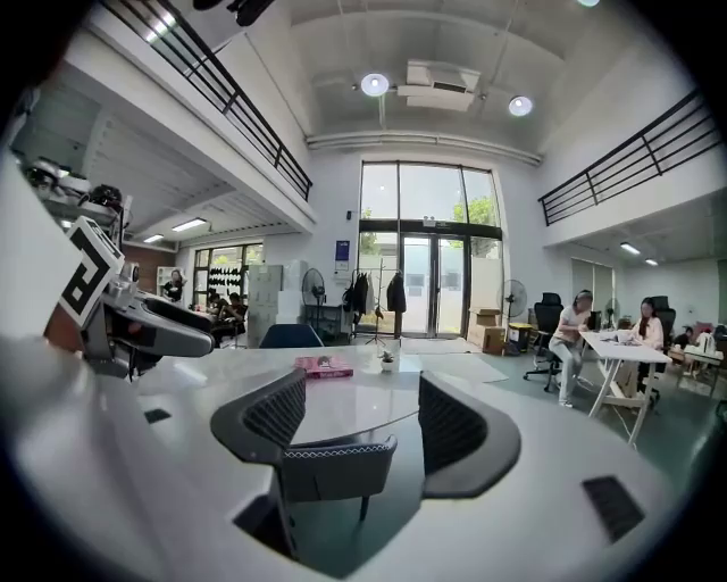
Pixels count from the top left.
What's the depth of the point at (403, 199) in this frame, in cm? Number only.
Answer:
382.6
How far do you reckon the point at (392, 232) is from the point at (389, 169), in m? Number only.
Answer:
1.778
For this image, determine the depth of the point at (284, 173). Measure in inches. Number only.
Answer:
111.5
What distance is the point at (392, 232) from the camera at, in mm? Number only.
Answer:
3824
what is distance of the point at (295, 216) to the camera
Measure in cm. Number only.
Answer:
299.2
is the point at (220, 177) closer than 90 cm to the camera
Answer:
no
